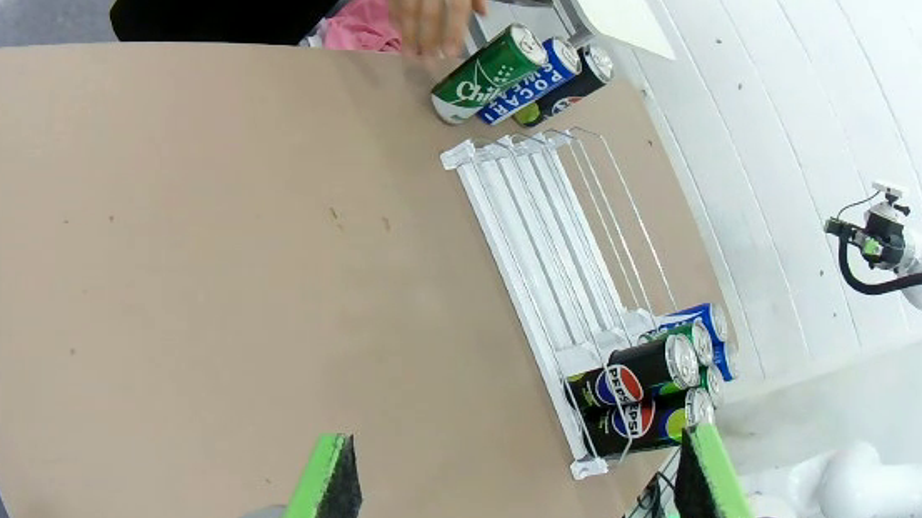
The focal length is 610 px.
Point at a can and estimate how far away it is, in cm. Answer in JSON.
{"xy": [516, 54], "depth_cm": 56.2}
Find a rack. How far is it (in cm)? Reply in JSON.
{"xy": [556, 209], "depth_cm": 74.5}
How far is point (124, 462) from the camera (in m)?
0.325
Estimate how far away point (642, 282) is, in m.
0.864
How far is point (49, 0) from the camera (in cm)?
121.1
